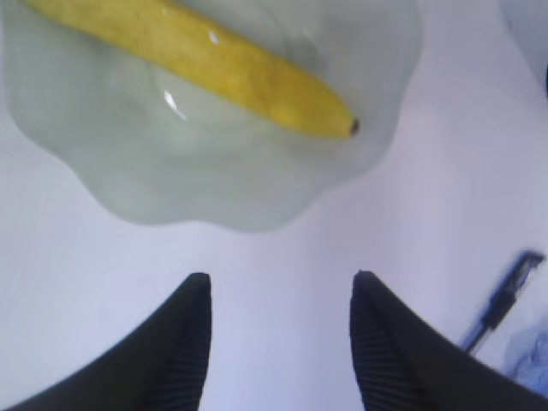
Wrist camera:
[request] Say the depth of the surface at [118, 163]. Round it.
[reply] Close to 26 cm.
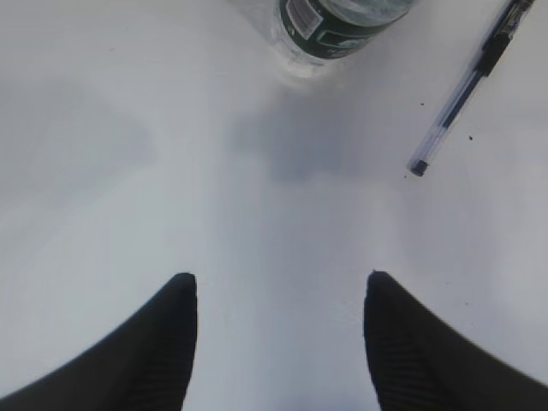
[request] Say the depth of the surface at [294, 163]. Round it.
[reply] Close to 27 cm.
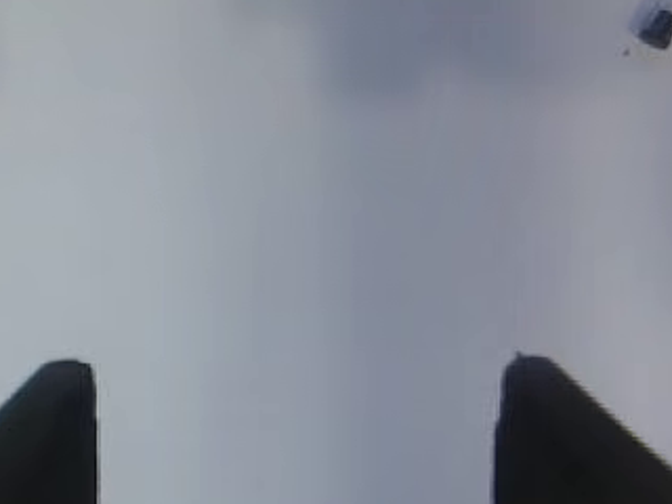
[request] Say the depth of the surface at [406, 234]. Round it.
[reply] Close to 29 cm.
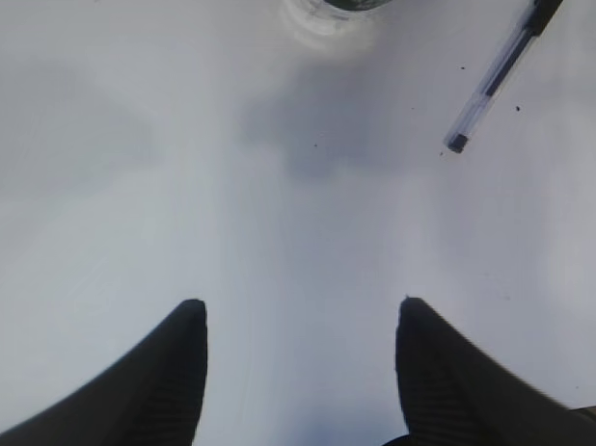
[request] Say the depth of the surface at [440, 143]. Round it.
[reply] Close to 28 cm.
